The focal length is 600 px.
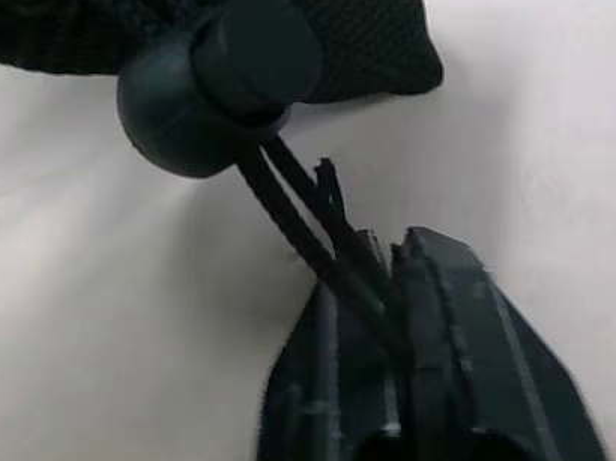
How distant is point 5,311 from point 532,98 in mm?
129

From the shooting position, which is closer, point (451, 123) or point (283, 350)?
point (283, 350)

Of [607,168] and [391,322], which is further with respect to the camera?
[607,168]

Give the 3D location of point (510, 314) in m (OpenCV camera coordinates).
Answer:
(0.024, 0.010, 0.072)

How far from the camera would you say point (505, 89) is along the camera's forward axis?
5.70 inches

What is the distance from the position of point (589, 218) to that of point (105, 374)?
3.72 inches

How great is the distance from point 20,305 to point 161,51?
3.34 inches

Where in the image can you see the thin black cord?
(293, 222)

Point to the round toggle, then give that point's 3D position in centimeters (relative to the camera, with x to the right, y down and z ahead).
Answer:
(217, 83), at (-1.0, -1.6, 6.2)

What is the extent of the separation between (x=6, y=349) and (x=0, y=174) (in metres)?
0.067

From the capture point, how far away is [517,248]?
0.109 meters

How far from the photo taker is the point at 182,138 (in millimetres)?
69

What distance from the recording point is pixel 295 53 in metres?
0.066

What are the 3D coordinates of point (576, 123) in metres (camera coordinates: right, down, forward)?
(0.061, -0.024, 0.132)

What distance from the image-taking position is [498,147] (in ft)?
0.425

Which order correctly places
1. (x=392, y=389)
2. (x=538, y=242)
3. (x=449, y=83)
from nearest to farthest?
(x=392, y=389) → (x=538, y=242) → (x=449, y=83)

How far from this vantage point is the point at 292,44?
2.59 inches

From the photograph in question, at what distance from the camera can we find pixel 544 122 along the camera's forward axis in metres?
0.134

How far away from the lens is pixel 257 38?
63 mm
